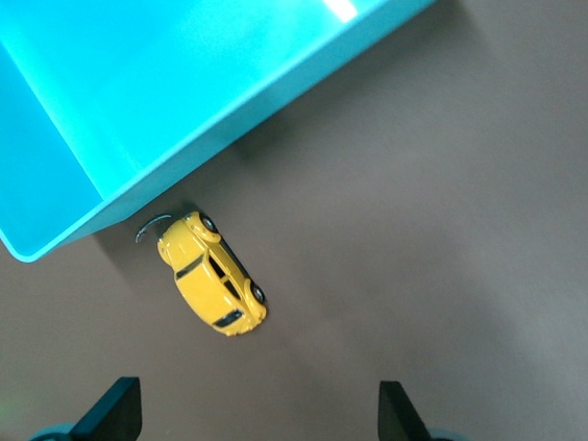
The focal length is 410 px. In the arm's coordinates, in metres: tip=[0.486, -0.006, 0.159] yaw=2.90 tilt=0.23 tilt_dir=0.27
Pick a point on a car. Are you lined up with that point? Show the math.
Car: at (214, 282)
Spot straight below the gripper: (315, 287)
Gap right in the picture ≈ -0.072 m
Gap up in the picture ≈ 0.011 m
Picture right, in the arm's axes = (cos(yaw), sin(yaw)) = (cos(2.90), sin(2.90)) = (-0.971, 0.239)
Picture up, in the arm's axes = (-sin(yaw), cos(yaw)) = (-0.239, -0.971)
Move = gap right * picture right + gap up * picture up = -0.072 * (-0.971, 0.239) + 0.011 * (-0.239, -0.971) = (0.067, -0.028) m
Target = tip + move = (0.486, -0.006) + (0.067, -0.028) = (0.553, -0.034) m
Length of the move = sqrt(0.067^2 + (-0.028)^2) = 0.073 m
Lined up (within 0.02 m)? 0.073 >= 0.02, so no
